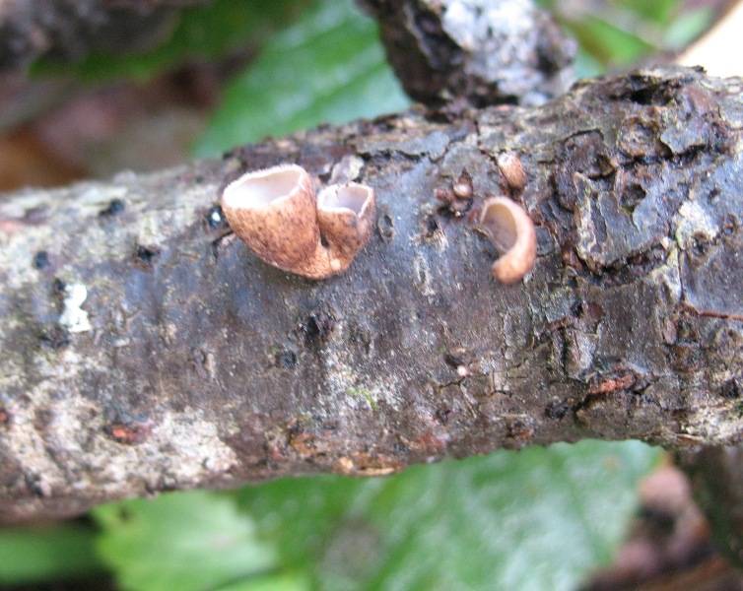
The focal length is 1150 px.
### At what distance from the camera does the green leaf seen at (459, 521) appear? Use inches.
5.5 in

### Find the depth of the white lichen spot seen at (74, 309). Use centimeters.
8.8 cm

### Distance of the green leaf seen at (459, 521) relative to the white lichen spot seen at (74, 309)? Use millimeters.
66 mm

